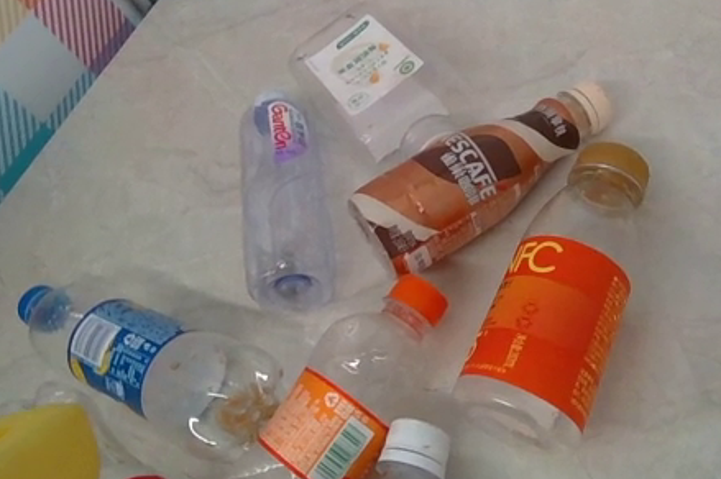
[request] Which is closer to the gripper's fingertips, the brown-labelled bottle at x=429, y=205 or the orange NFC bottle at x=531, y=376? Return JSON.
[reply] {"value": "orange NFC bottle"}
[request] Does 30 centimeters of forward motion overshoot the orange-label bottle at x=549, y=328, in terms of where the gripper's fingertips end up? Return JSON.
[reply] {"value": true}
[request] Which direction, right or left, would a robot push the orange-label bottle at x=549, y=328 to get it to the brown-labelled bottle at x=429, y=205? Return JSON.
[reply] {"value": "left"}
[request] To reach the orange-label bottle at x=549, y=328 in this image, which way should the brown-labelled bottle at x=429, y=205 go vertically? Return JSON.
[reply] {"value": "down"}
